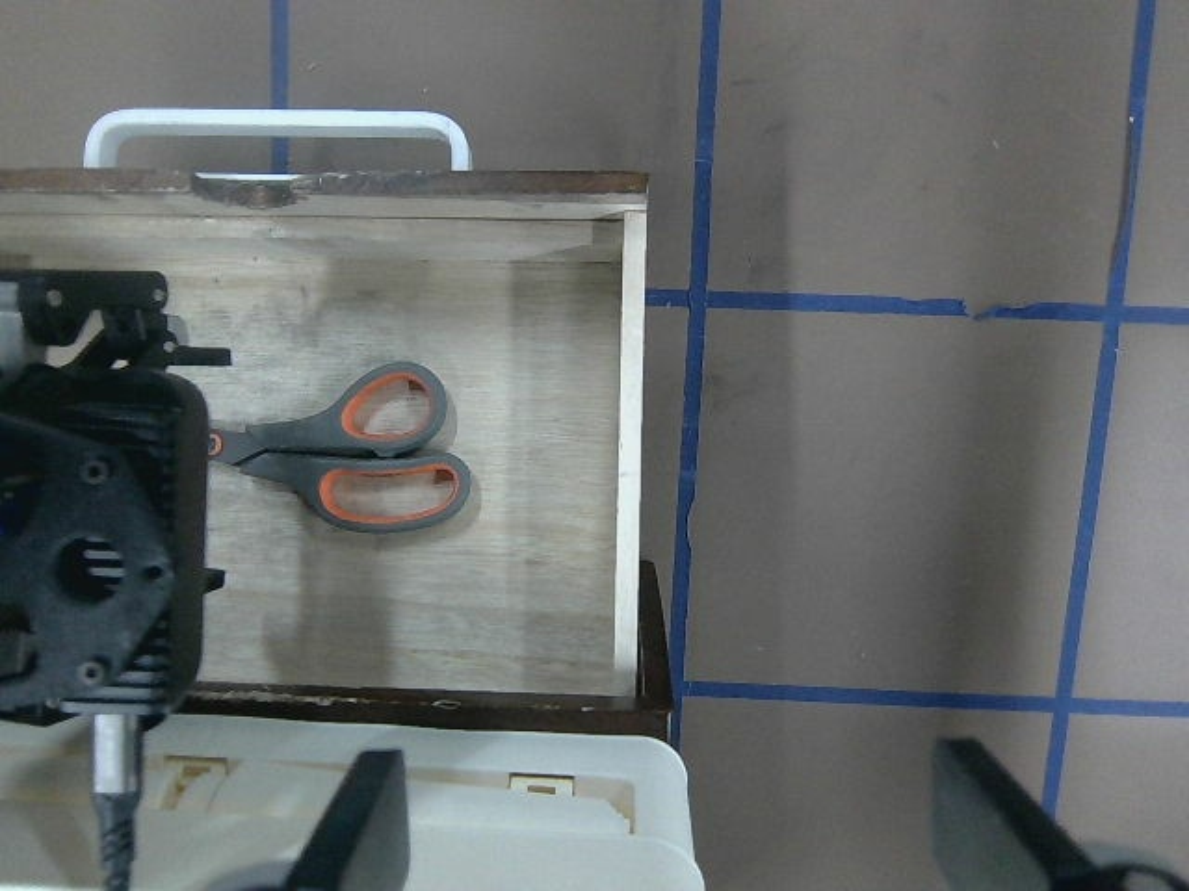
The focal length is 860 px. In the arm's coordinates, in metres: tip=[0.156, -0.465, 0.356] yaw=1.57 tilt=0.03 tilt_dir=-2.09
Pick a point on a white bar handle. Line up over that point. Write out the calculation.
White bar handle: pixel (121, 125)
Spot straight below the gripper: (645, 550)
Gap right in the image ≈ -0.215 m
Gap up in the image ≈ 0.182 m
Image right, in the arm's axes = (cos(yaw), sin(yaw)) = (cos(1.57), sin(1.57)) = (0.001, 1.000)
Image up, in the arm's axes = (-sin(yaw), cos(yaw)) = (-1.000, 0.001)
Move = gap right × image right + gap up × image up = -0.215 × (0.001, 1.000) + 0.182 × (-1.000, 0.001) = (-0.182, -0.215) m
Target = tip + move = (0.156, -0.465) + (-0.182, -0.215) = (-0.026, -0.680) m
Length of the move = √((-0.182)² + (-0.215)²) = 0.282 m
Lined up before the move (within 0.02 m)? 0.282 ≥ 0.02, so no
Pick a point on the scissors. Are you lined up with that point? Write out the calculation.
Scissors: pixel (324, 453)
Spot straight below the gripper: (645, 550)
Gap right in the image ≈ -0.145 m
Gap up in the image ≈ 0.039 m
Image right, in the arm's axes = (cos(yaw), sin(yaw)) = (cos(1.57), sin(1.57)) = (0.001, 1.000)
Image up, in the arm's axes = (-sin(yaw), cos(yaw)) = (-1.000, 0.001)
Move = gap right × image right + gap up × image up = -0.145 × (0.001, 1.000) + 0.039 × (-1.000, 0.001) = (-0.039, -0.145) m
Target = tip + move = (0.156, -0.465) + (-0.039, -0.145) = (0.117, -0.610) m
Length of the move = √((-0.039)² + (-0.145)²) = 0.150 m
Lined up (within 0.02 m)? 0.150 ≥ 0.02, so no
